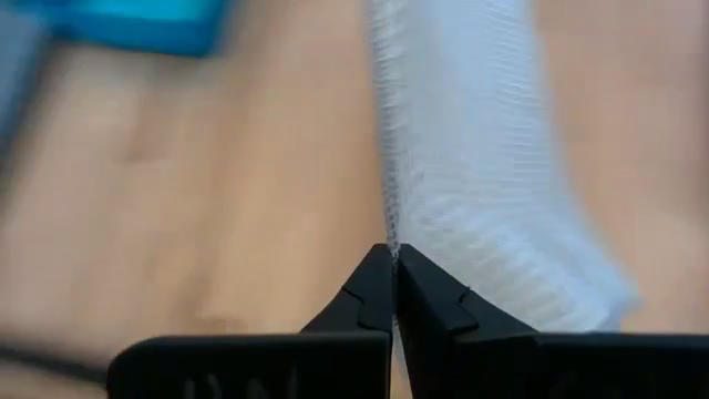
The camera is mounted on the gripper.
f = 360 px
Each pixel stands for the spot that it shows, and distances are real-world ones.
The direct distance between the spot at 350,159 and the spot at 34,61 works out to 37.3 centimeters.
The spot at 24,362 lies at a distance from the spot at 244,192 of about 24.8 centimeters.
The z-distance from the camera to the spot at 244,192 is 35.8 centimeters.
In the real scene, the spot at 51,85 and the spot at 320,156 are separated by 31.4 centimeters, point to point.
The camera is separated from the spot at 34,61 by 39.7 centimeters.
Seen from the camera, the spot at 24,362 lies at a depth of 32.4 centimeters.
